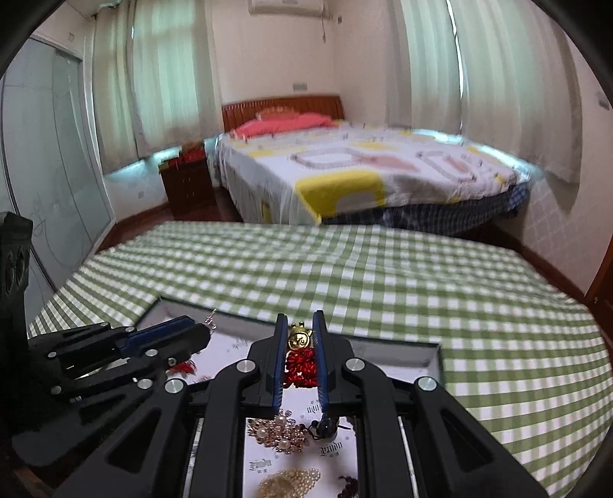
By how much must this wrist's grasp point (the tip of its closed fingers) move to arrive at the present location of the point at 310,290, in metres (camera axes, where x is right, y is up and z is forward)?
(0.013, 0.000, 0.172)

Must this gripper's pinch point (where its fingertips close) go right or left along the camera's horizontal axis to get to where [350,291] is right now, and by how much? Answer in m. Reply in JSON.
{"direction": "right", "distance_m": 0.064}

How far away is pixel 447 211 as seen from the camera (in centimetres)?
64.3

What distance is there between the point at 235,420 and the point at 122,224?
2.817 meters

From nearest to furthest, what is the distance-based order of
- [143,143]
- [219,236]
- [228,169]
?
[219,236], [228,169], [143,143]

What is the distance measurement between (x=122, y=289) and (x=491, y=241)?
1881 mm

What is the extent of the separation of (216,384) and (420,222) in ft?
2.278

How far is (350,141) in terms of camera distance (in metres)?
0.981

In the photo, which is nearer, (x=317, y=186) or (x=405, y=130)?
(x=317, y=186)

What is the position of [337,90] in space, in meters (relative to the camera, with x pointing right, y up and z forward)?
(0.462, 2.077, 2.245)

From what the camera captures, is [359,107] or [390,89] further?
[359,107]

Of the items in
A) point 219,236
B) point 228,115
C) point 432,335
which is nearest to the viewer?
point 432,335

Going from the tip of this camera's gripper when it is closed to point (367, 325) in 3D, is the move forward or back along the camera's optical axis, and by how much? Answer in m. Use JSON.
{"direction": "forward", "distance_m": 0.123}

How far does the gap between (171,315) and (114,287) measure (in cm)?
19.8

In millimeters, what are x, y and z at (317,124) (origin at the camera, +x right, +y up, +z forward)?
(169, 1267, 1884)

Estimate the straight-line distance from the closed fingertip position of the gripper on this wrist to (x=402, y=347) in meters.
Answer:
0.120

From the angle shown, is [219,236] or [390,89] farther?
[390,89]

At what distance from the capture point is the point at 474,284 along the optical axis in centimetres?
26.7

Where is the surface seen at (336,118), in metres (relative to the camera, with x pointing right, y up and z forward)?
(0.445, 1.706, 2.383)

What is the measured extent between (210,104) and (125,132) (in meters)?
0.889

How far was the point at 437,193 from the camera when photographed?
1.954 feet

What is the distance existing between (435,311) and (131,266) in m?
0.548

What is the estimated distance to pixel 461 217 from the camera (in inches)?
27.47

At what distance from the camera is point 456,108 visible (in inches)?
42.25

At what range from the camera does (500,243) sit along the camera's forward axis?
3.804 ft

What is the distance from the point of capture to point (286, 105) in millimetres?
2126

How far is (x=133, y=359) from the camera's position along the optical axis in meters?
0.088
